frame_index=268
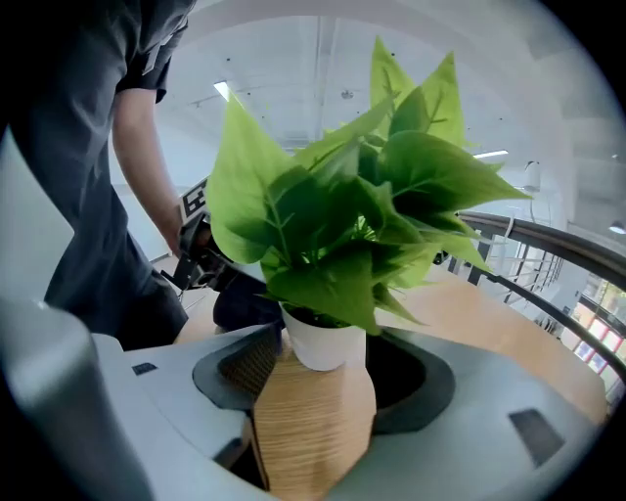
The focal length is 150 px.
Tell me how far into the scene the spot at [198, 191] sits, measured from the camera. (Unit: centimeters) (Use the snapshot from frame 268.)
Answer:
17.1 centimeters
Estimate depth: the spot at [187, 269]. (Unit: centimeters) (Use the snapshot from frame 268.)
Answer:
16.5 centimeters
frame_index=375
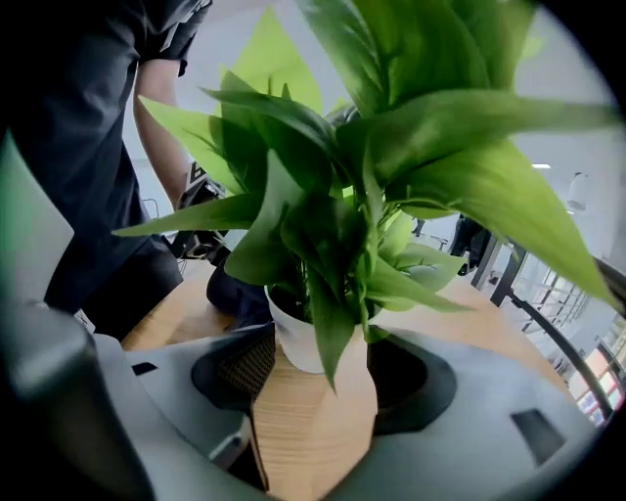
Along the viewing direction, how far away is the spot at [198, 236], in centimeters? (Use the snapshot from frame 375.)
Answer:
16.2 centimeters
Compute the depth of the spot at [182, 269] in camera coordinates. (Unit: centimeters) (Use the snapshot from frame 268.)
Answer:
16.6 centimeters
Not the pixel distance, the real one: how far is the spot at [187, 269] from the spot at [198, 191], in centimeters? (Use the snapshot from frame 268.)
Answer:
11.3 centimeters
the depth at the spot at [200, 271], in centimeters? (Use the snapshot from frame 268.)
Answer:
16.9 centimeters
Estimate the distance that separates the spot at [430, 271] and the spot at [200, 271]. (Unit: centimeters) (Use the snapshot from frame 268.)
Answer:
67.8 centimeters
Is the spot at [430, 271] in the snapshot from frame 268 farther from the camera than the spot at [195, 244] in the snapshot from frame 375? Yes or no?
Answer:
yes
